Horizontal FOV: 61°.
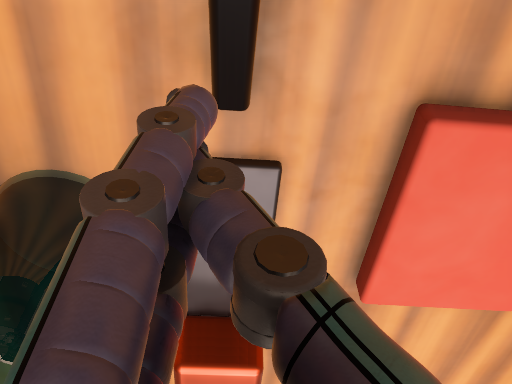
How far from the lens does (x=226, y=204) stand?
0.07 metres

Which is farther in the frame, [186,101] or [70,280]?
[186,101]

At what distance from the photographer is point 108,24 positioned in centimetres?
19.9

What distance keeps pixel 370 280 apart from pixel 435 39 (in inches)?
5.82

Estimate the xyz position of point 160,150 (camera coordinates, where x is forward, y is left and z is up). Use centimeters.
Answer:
(7.1, 1.5, 0.7)

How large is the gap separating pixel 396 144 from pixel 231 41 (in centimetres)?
11.9

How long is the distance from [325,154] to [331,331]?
0.20m

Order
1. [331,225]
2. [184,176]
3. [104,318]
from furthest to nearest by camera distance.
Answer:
[331,225] > [184,176] > [104,318]

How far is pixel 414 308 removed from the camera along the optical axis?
33.0 cm

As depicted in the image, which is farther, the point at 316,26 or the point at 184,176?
the point at 316,26

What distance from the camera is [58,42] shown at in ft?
0.67

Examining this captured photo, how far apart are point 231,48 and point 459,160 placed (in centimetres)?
13.0

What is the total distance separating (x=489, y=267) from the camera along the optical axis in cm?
27.0

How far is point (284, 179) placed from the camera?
25.4cm

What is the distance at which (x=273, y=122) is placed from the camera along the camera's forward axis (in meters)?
0.23

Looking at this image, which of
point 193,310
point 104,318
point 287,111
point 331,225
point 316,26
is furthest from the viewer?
point 193,310

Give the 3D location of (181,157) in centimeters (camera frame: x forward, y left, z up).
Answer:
(7.3, 1.3, 0.6)

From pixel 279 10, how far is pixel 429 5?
0.220 ft

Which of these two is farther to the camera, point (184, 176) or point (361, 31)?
point (361, 31)

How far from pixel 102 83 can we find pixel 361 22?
5.03 inches

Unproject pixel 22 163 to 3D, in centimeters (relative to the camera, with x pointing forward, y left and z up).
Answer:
(24.5, 13.1, 1.6)

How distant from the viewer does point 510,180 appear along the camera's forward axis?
0.750 ft

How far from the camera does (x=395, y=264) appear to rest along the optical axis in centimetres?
26.7
